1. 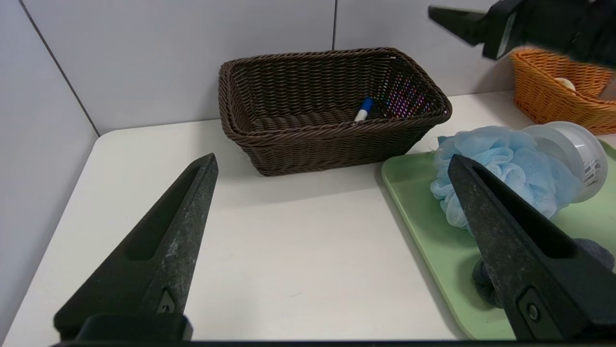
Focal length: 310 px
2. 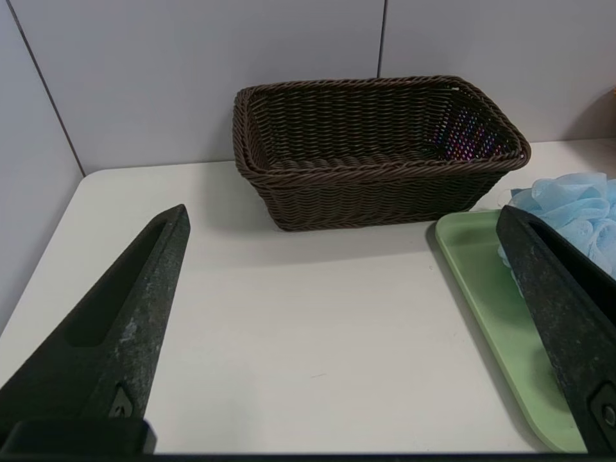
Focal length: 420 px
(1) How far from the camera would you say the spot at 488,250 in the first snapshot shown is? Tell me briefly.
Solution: Depth: 9.5 cm.
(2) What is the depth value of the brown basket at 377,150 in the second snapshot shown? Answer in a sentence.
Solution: It's about 57.4 cm away.
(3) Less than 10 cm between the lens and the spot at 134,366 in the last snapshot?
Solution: yes
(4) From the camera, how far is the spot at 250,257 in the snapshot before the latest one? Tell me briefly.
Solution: Looks like 35.6 cm.
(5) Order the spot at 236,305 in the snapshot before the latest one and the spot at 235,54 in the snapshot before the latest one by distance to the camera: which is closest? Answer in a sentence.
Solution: That's the spot at 236,305 in the snapshot before the latest one.
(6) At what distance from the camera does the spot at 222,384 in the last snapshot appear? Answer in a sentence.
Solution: The spot at 222,384 in the last snapshot sits about 33.4 cm away.
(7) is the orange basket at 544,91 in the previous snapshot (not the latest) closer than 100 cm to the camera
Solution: yes
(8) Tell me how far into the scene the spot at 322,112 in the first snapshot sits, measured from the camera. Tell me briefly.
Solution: Approximately 54.7 cm.
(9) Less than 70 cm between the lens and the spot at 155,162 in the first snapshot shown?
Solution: yes
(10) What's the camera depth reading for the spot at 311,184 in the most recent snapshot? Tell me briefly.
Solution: About 38.2 cm from the camera.
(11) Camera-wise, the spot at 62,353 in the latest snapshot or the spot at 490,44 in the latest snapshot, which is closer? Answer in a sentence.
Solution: It's the spot at 62,353 in the latest snapshot.
